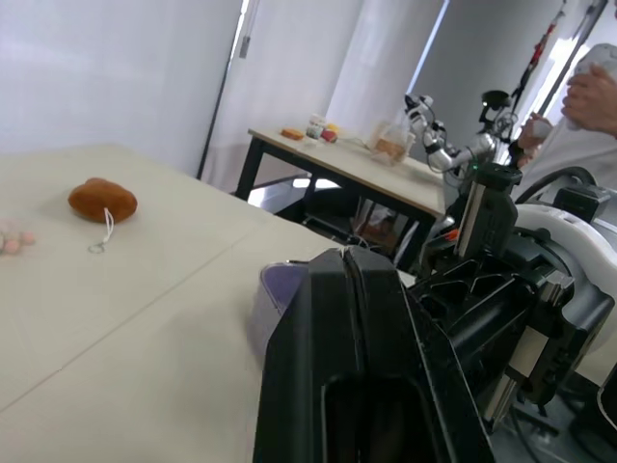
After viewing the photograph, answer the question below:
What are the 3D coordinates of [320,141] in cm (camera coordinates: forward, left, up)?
(158.0, -4.2, 37.8)

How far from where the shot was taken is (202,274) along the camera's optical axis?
489mm

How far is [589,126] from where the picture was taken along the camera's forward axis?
37.24 inches

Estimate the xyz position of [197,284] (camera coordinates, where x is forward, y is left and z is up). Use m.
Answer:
(0.466, 0.140, -0.064)

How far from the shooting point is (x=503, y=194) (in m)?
0.135

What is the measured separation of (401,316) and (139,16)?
102.3cm

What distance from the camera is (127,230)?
20.42 inches

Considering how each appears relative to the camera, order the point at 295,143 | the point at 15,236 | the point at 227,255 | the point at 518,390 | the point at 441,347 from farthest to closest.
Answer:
the point at 295,143 > the point at 227,255 > the point at 15,236 > the point at 518,390 > the point at 441,347

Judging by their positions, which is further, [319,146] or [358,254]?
[319,146]

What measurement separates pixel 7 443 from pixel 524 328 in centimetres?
31.3

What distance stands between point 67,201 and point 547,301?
58.7 centimetres

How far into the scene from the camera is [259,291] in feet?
1.263

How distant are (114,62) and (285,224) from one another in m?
0.547

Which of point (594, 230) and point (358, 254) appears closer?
point (358, 254)

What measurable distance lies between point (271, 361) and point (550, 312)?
10.5 cm

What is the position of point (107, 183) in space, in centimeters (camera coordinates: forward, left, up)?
(53.3, 28.8, 6.8)

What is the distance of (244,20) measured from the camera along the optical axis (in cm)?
121.8

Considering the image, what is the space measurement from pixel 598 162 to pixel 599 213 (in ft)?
3.359

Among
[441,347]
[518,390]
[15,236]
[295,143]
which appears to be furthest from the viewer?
[295,143]

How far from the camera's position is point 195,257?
51.7cm

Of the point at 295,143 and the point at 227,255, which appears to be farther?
the point at 295,143

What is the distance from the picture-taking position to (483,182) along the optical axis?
0.137m

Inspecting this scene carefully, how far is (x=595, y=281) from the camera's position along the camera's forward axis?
0.138 m
